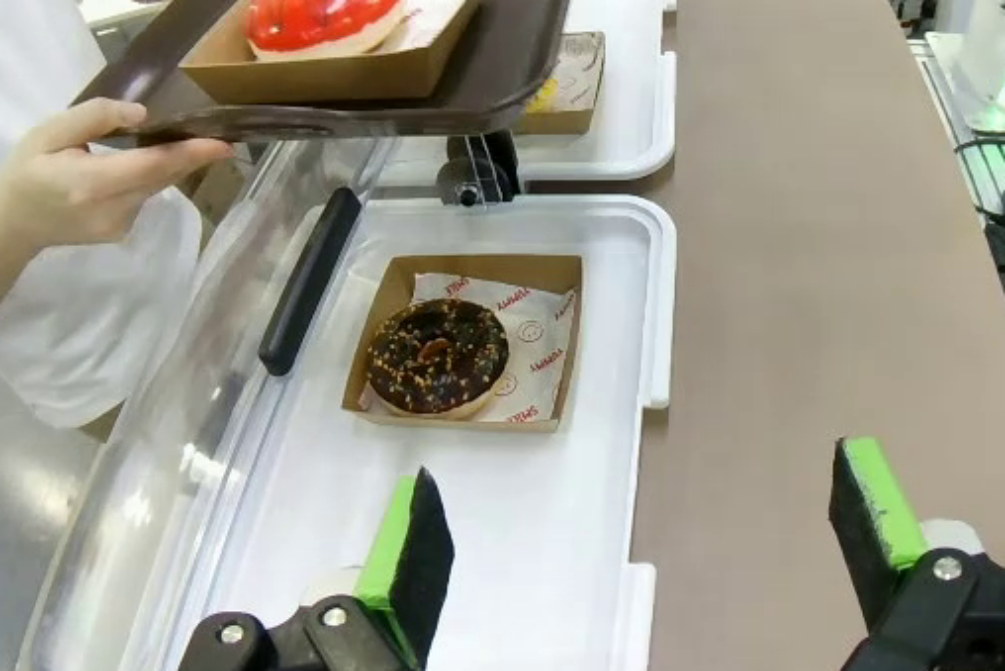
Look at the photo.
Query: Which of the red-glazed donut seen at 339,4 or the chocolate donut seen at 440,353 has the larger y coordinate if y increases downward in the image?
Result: the chocolate donut
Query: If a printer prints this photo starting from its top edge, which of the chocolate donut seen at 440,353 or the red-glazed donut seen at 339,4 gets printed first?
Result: the red-glazed donut
